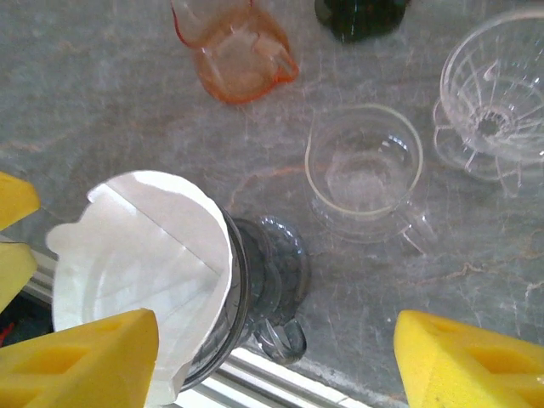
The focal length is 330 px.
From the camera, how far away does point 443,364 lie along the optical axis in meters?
0.069

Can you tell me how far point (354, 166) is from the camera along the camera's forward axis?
320 mm

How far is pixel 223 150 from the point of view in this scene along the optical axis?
0.362m

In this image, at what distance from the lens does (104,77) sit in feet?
1.399

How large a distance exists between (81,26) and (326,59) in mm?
351

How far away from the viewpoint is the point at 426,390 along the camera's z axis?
0.249ft

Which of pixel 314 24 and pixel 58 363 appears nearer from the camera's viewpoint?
pixel 58 363

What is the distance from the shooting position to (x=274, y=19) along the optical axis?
1.213 ft

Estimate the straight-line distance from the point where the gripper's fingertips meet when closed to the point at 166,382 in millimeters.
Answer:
76

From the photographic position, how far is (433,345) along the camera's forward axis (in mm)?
73

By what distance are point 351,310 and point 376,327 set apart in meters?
0.025

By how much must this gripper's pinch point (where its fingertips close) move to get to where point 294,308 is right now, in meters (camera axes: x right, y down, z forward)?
(0.016, 0.058, 0.197)

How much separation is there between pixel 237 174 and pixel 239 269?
205 millimetres

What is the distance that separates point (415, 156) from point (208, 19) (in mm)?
285

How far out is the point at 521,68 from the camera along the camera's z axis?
0.961 feet

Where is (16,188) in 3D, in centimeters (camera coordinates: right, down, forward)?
(-14.4, -0.7, 18.3)

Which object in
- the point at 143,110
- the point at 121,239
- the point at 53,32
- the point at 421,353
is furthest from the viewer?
the point at 53,32

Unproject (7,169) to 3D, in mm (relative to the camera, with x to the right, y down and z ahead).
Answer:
(-366, -43, 450)

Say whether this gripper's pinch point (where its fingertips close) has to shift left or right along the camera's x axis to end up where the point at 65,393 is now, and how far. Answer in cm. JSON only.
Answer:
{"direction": "left", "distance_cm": 3.5}

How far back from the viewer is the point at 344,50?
342 mm

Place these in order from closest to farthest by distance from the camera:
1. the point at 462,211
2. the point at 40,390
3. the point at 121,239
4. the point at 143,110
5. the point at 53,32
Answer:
the point at 40,390 < the point at 121,239 < the point at 462,211 < the point at 143,110 < the point at 53,32

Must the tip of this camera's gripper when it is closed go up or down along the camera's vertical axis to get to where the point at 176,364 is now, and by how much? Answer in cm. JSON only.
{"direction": "down", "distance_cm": 3.7}

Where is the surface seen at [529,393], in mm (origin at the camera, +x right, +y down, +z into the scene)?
(44, 33, 57)

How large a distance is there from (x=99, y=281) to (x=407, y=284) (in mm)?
242

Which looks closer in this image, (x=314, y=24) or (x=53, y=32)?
(x=314, y=24)

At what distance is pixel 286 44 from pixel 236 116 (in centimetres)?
9.4

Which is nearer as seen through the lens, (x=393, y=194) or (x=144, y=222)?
(x=144, y=222)
